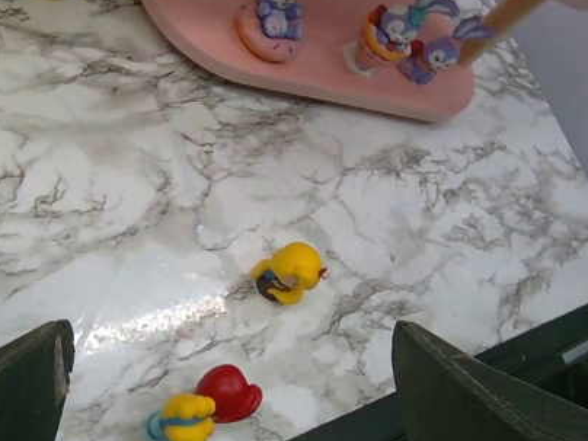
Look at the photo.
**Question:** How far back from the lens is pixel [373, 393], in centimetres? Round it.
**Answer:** It's roughly 45 centimetres from the lens.

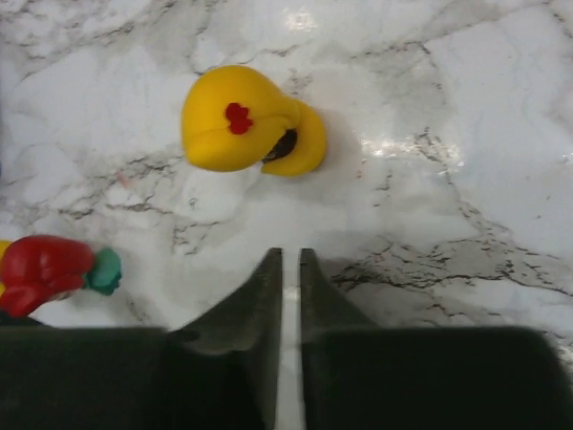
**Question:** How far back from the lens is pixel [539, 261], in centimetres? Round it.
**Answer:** It's roughly 13 centimetres from the lens.

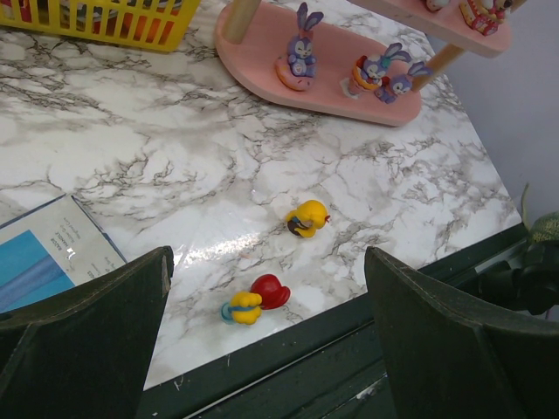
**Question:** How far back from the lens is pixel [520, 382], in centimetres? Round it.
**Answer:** It's roughly 6 centimetres from the lens.

